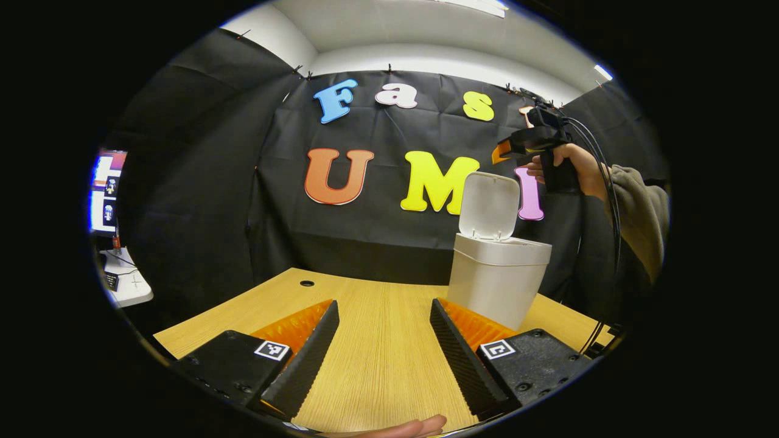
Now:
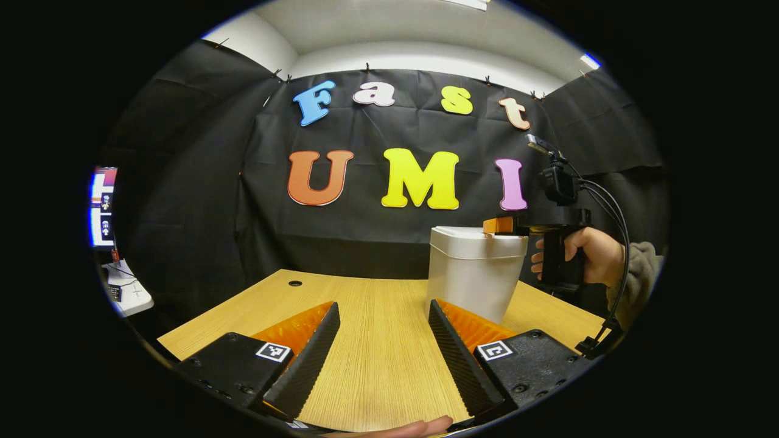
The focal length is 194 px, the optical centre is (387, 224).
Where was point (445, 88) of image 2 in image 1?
[467, 93]
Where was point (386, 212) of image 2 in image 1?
[405, 215]
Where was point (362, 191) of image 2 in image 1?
[381, 192]
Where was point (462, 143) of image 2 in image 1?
[482, 150]
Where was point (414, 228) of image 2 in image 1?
[432, 233]
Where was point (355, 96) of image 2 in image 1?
[377, 96]
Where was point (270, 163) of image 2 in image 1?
[288, 158]
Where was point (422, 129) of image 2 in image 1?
[443, 133]
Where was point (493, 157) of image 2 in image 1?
[513, 166]
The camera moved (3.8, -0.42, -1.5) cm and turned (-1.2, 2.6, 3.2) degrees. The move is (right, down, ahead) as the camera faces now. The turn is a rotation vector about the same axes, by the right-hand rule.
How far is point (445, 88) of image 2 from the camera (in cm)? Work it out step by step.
Match in image 1: (467, 93)
Lens distortion: too large to triangulate
Depth ≈ 81.0 cm
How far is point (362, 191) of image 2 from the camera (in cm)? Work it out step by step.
Match in image 1: (381, 192)
Lens distortion: small
With the camera's turn undone = (381, 192) rotated by (1.2, -2.6, -3.2) degrees = (370, 188)
Disparity in x = 370 - 362 = 8 px, too small to triangulate
Depth ≈ 78.4 cm
